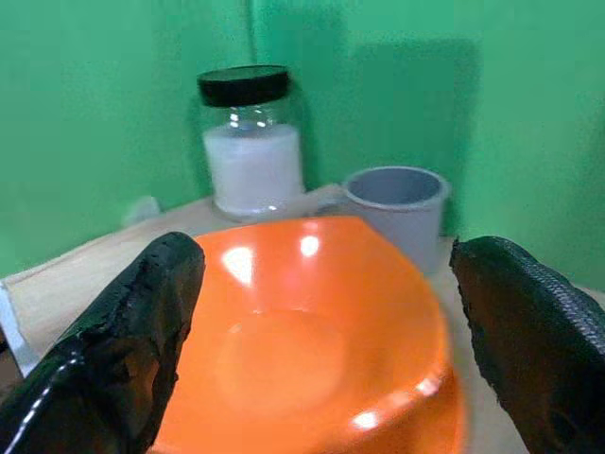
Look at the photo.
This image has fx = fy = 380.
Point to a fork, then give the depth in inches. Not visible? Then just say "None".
None

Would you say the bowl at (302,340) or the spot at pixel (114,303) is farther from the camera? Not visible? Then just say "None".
bowl at (302,340)

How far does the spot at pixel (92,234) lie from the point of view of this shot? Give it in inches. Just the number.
16.4

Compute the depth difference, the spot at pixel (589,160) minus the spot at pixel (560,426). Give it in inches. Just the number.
7.9

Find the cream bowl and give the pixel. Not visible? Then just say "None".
None

